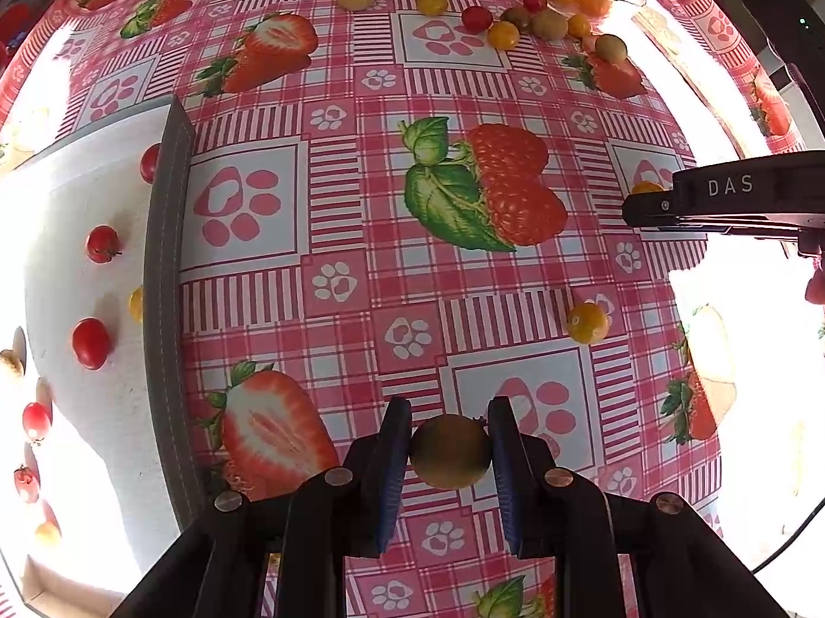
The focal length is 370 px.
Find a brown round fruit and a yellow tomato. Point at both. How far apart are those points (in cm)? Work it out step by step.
Brown round fruit: pixel (550, 27), depth ≈ 19.8 cm
Yellow tomato: pixel (586, 324), depth ≈ 16.2 cm
Difference across the image ≈ 21.2 cm
Depth difference = 19.8 − 16.2 = 3.6 cm
Straight-line distance = √(difference across the image² + depth difference²) = √(21.2² + 3.6²) = 21.5 cm
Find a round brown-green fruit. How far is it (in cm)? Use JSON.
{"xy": [451, 450], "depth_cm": 10.8}
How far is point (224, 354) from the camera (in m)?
0.14
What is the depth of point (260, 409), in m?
0.14
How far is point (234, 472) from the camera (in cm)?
13.1
